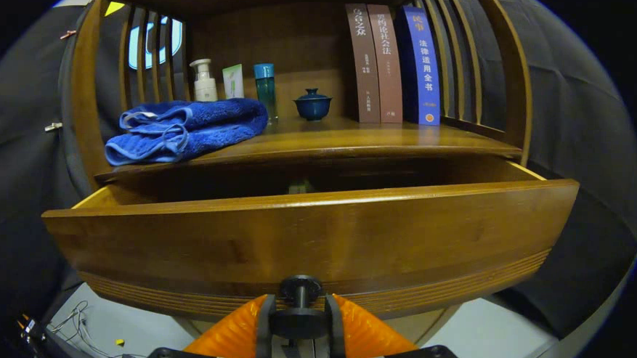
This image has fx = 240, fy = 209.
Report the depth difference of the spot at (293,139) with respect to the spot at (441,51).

-0.078m

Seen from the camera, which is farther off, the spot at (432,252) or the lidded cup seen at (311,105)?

the lidded cup seen at (311,105)

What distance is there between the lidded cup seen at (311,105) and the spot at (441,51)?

0.280m

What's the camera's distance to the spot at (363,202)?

0.122m

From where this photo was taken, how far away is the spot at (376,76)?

0.343m

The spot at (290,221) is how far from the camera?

0.123m

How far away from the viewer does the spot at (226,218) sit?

0.121m

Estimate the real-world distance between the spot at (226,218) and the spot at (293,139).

0.155m

